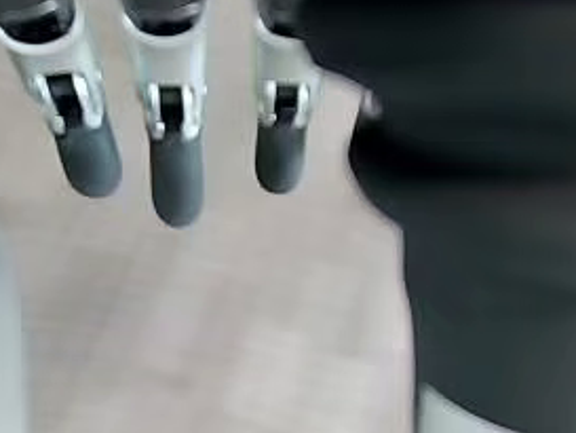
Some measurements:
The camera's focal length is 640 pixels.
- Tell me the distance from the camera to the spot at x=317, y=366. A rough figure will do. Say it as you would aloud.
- Seventy centimetres
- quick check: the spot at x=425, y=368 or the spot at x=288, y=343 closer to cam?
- The spot at x=425, y=368
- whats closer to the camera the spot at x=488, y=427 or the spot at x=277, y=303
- The spot at x=488, y=427
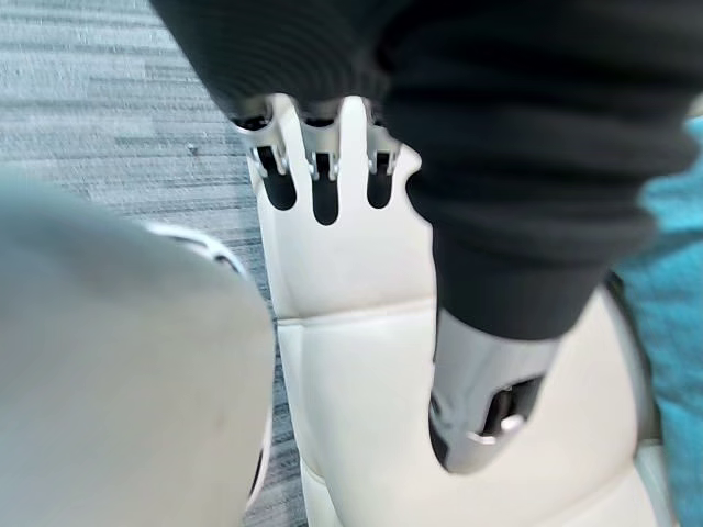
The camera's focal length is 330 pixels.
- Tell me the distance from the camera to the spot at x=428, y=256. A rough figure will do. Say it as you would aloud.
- Twenty-eight centimetres
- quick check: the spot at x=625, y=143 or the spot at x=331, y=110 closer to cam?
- The spot at x=625, y=143
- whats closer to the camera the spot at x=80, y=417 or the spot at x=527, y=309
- The spot at x=527, y=309
